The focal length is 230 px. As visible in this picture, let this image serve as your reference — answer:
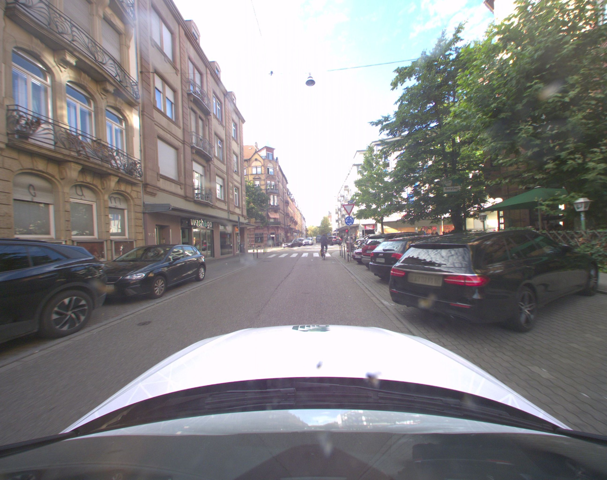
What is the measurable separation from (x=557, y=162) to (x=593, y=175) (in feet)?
3.65

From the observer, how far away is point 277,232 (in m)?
50.1

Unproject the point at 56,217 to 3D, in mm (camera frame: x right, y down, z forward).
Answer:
(-8193, -686, 7397)

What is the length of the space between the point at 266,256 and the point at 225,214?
18.0ft

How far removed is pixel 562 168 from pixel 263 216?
4077 centimetres

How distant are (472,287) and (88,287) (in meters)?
6.42

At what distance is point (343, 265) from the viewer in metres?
12.4

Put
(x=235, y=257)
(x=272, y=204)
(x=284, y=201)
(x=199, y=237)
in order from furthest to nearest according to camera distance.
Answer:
(x=284, y=201) → (x=272, y=204) → (x=235, y=257) → (x=199, y=237)

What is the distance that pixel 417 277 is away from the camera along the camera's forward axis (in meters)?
3.79

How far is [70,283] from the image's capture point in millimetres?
3820

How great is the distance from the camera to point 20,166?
634 centimetres

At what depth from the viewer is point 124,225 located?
1015 cm

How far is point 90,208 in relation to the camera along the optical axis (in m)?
8.75

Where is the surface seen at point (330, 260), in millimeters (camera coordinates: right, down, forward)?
(1529, 1464, 15136)

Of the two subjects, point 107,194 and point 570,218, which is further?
point 107,194

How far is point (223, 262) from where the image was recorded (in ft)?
52.4

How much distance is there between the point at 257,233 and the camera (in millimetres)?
52246

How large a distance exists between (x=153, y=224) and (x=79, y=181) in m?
3.60

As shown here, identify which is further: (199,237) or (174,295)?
(199,237)

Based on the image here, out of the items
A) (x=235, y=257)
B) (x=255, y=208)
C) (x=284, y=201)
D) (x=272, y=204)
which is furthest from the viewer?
(x=284, y=201)

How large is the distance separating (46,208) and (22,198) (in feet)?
2.42

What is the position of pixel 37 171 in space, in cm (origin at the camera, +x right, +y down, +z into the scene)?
(-808, -196, 678)

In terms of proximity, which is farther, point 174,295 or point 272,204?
point 272,204
